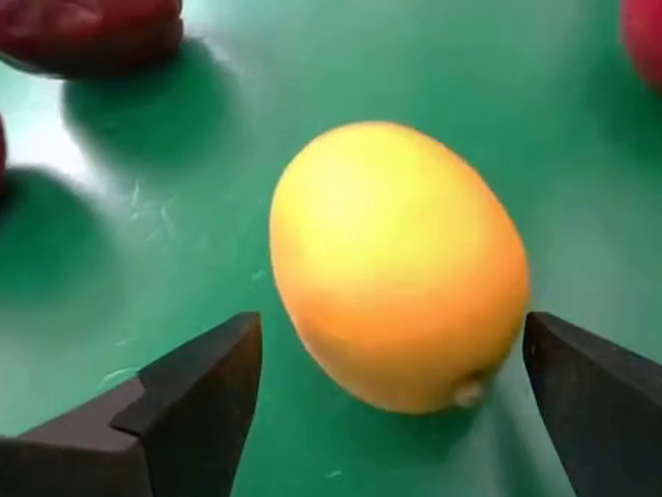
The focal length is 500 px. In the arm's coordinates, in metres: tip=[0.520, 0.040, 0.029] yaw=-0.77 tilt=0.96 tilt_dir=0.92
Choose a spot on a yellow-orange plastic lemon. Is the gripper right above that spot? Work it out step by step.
Yellow-orange plastic lemon: pixel (395, 263)
Where the gripper would land: (400, 339)
Error right in the picture ≈ 0.002 m
Error up in the picture ≈ 0.006 m
Picture right, in the arm's axes = (cos(yaw), sin(yaw)) = (cos(-0.77), sin(-0.77)) = (0.718, -0.696)
Picture up, in the arm's axes = (-sin(yaw), cos(yaw)) = (0.696, 0.718)
Move = error right * picture right + error up * picture up = 0.002 * (0.718, -0.696) + 0.006 * (0.696, 0.718) = (0.006, 0.003) m
Goal = tip + move = (0.520, 0.040) + (0.006, 0.003) = (0.526, 0.043) m
Length of the move = sqrt(0.006^2 + 0.003^2) = 0.007 m
Lined up (within 0.02 m)? 0.007 < 0.02, so yes
